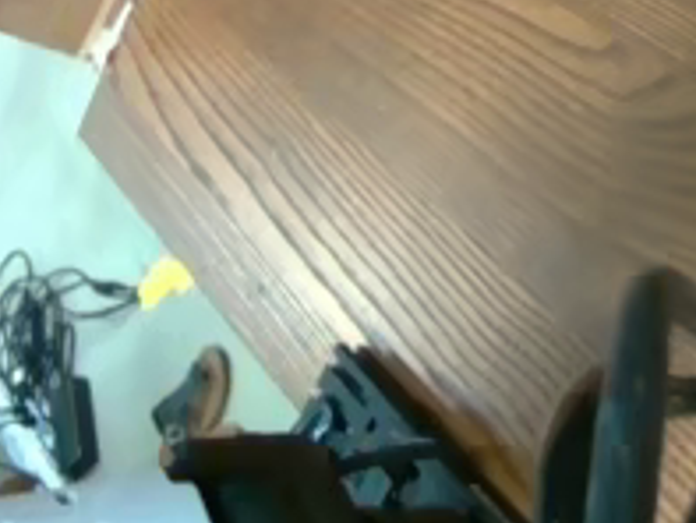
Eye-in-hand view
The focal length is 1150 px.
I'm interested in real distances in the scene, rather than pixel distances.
How far would I have to move to get from the spot at pixel <528, 97> to the spot at pixel <33, 517> in a straight line? Reply in plain English.
Answer:
Between the spot at pixel <528, 97> and the spot at pixel <33, 517>, the distance is 30 cm.
Is the spot at pixel <528, 97> more distant from the camera than 70 cm? Reply YES or NO.
Answer:
NO
what is distance of the spot at pixel <150, 351> to the camera
Reply in plain English.
Answer:
The spot at pixel <150, 351> has a depth from the camera of 243 cm.
am i right that the spot at pixel <362, 263> is further from camera than the spot at pixel <521, 291>
Reply YES or NO.
Answer:
YES
Now find how far the spot at pixel <362, 263> is from the spot at pixel <478, 83>. Reply in plain English.
Answer:
The segment joining the spot at pixel <478, 83> and the spot at pixel <362, 263> has a length of 12 cm.
is the spot at pixel <432, 291> further away than 40 cm from cam
Reply YES or NO.
Answer:
YES
Estimate the camera's range to the spot at pixel <478, 83>. Reply in plain English.
Answer:
The depth of the spot at pixel <478, 83> is 59 cm.
Judging from the image, how far is the spot at pixel <432, 291> from the spot at pixel <150, 351>? Reply in plain English.
Answer:
The distance separating the spot at pixel <432, 291> and the spot at pixel <150, 351> is roughly 189 cm.
